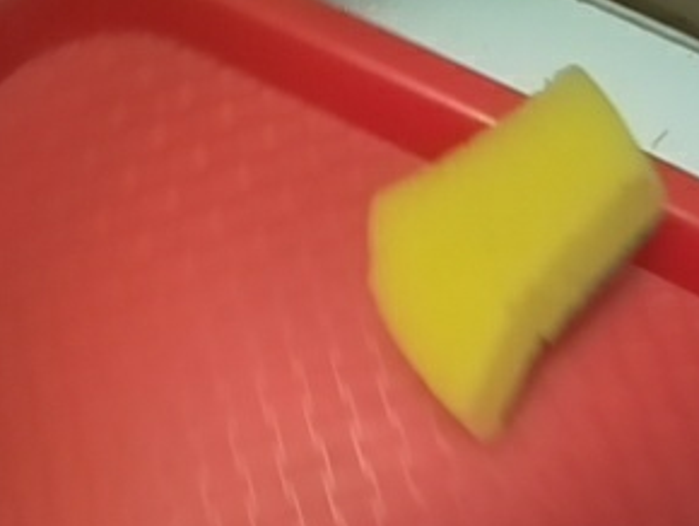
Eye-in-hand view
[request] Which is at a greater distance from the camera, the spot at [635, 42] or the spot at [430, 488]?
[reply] Between the spot at [635, 42] and the spot at [430, 488], the one lying at greater depth is the spot at [635, 42].
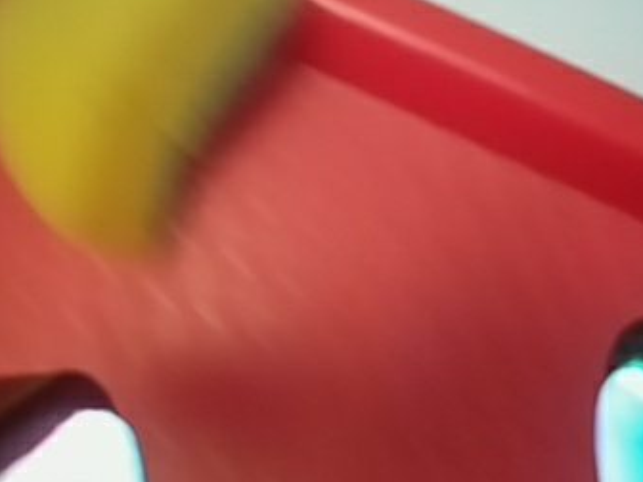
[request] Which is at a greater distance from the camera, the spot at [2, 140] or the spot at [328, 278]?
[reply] Between the spot at [2, 140] and the spot at [328, 278], the one lying at greater depth is the spot at [328, 278].
